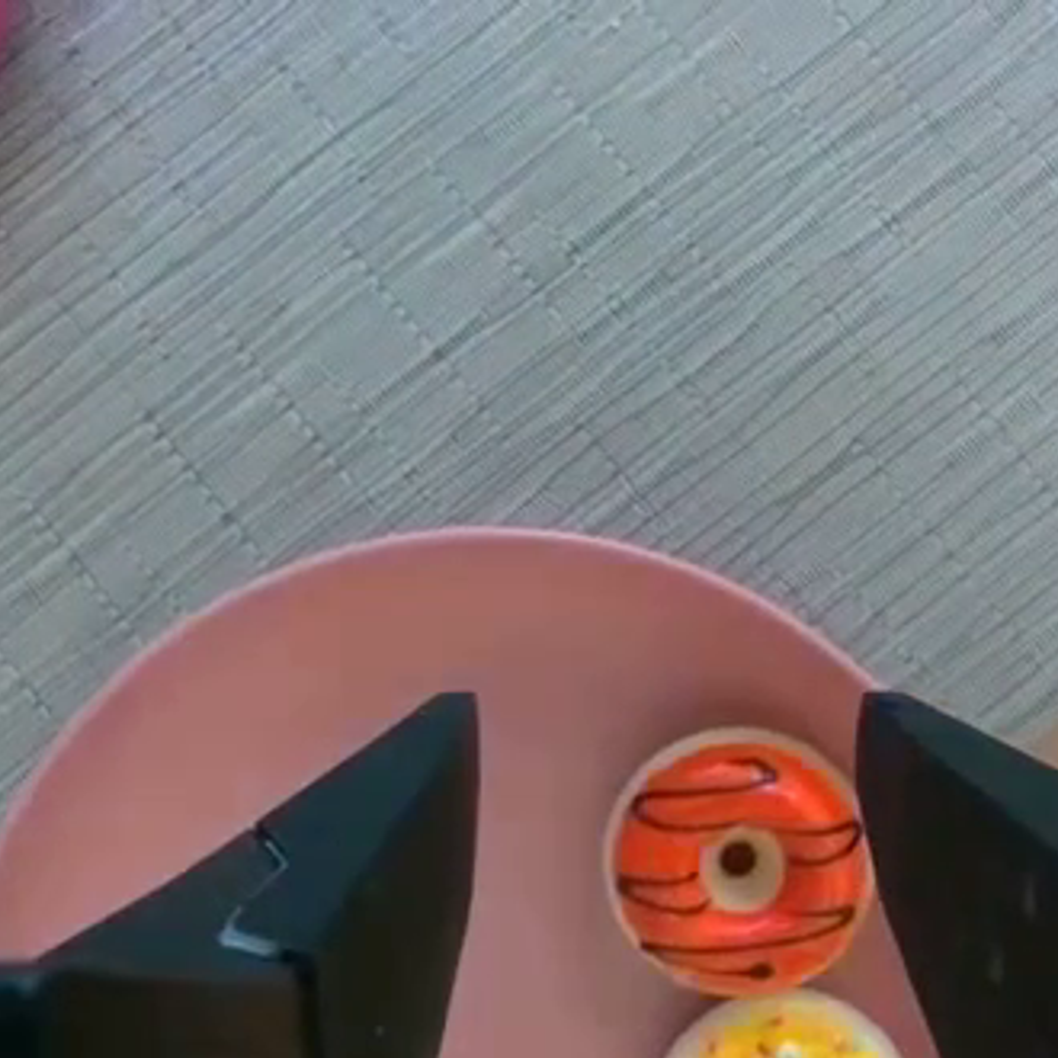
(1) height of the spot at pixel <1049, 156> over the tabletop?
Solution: 0 cm
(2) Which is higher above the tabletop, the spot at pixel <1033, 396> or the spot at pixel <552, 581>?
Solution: the spot at pixel <552, 581>
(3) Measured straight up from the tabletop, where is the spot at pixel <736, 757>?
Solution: 2 cm
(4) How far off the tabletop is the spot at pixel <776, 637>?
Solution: 3 cm
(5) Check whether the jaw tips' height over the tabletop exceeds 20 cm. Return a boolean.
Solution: false
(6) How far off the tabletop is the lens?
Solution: 21 cm
